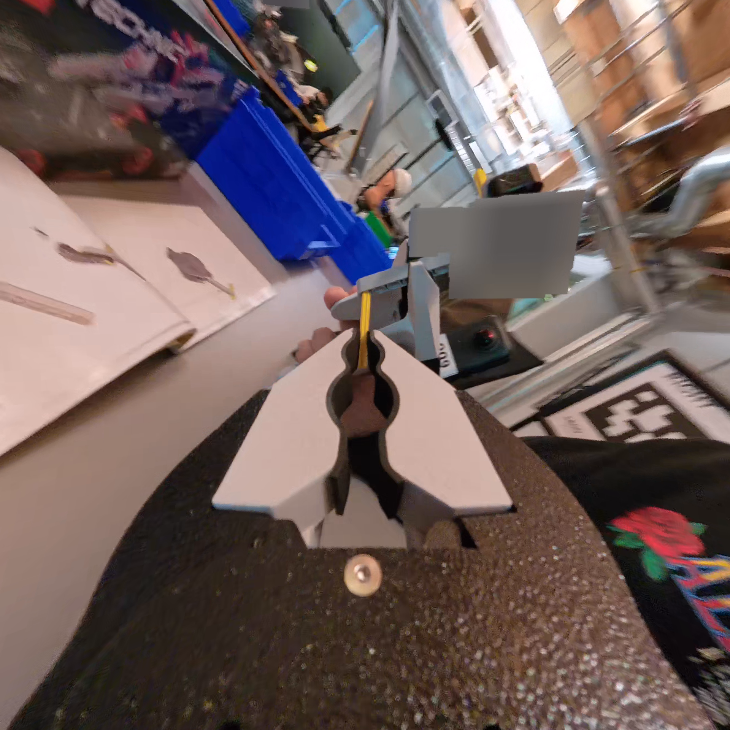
quick check: the booklet stand blue bins near (272, 197) or the thin yellow rod near (362, 335) closer to cam? Tell me briefly.
Going with the thin yellow rod.
What's the distance between the booklet stand blue bins near (272, 197) and the open instruction booklet near (118, 284)? Tell me briefly.
My estimate is 316 millimetres.
How far is the open instruction booklet near (118, 284) from where the picture was taken? Tell me briefly.
About 164 millimetres from the camera.
Are the camera and the grey table near (165, 407) separated by more than 100 millimetres?
Yep.
What's the range from the camera to point (572, 524)? Tell me briefly.
Approximately 61 millimetres.
Distance of point (572, 524) relative to point (612, 429)? Tell me briefly.
Looks like 806 millimetres.
